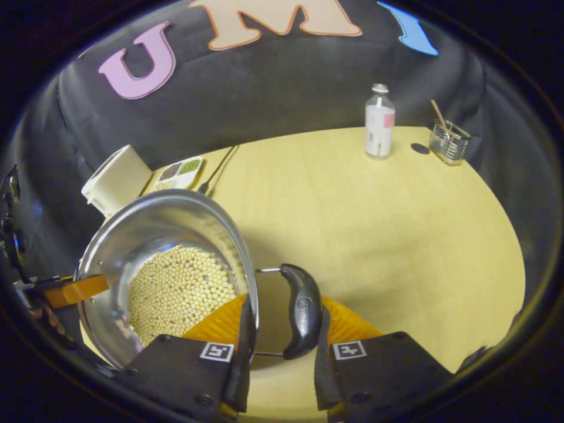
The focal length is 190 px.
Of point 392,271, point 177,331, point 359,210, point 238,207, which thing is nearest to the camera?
point 177,331

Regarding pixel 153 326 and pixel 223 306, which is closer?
pixel 223 306

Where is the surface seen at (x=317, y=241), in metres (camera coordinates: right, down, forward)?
(0.055, 0.052, 0.284)

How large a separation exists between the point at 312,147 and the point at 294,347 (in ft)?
1.514

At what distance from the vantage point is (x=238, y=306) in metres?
0.114

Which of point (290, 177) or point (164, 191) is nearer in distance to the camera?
point (164, 191)

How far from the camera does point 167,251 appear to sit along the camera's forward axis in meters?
0.237

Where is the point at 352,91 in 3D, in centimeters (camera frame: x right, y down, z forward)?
(18.8, -36.3, 38.3)

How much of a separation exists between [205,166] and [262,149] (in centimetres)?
17.1

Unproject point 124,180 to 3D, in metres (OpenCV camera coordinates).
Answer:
(-0.461, -0.109, 0.405)

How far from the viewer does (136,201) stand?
197mm

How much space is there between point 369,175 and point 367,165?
40 mm

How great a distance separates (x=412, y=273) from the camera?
0.213 m

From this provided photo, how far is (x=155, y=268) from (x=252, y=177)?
293mm

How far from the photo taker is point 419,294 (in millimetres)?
189

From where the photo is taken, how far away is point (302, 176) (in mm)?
387

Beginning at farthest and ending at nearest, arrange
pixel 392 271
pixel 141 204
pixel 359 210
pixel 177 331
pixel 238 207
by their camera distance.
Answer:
pixel 238 207 → pixel 359 210 → pixel 392 271 → pixel 141 204 → pixel 177 331

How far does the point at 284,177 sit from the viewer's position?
0.397 metres

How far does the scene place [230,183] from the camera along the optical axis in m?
0.420

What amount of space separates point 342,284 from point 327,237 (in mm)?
87

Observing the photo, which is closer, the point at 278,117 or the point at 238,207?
the point at 238,207

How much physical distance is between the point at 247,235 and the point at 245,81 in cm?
41.8

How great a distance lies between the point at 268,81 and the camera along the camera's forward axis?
36.4 cm
